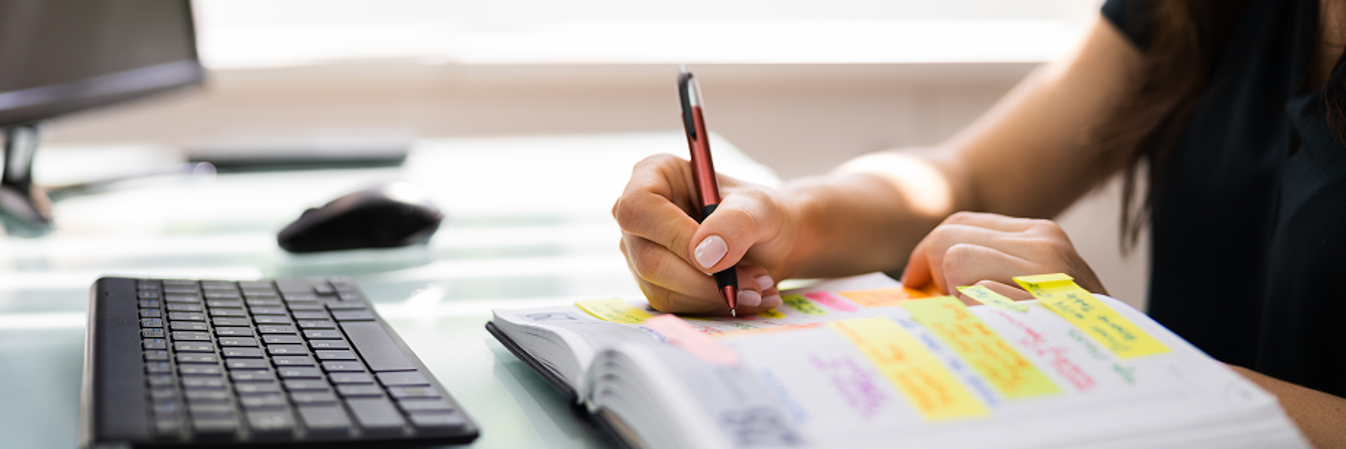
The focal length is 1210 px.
Width-wise, the red pen comes in at 11mm.
In this photo, of the computer mouse and the red pen, the more distant one is the computer mouse.
End to end, the red pen spans about 140mm.
Judging from the image, the yellow sticky note at column 1092, row 316 is about 67mm long.
The longest side of the computer mouse is approximately 117mm.
Of the two, the yellow sticky note at column 1092, row 316 and the orange sticky note at column 889, row 295, the farther is the orange sticky note.
